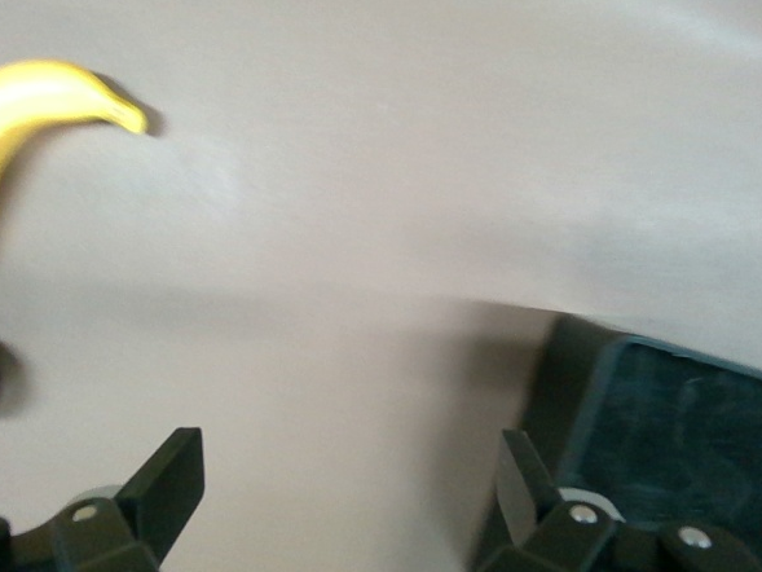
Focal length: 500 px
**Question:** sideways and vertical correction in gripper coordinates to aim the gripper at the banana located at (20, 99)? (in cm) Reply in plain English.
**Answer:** Aligning the claw with the banana located at (20, 99) in the gripper's frame takes 21.1 centimetres to the left and 15.2 centimetres up.

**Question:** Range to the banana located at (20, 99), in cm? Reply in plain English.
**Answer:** The photo places the banana located at (20, 99) at a depth of 30.4 centimetres.

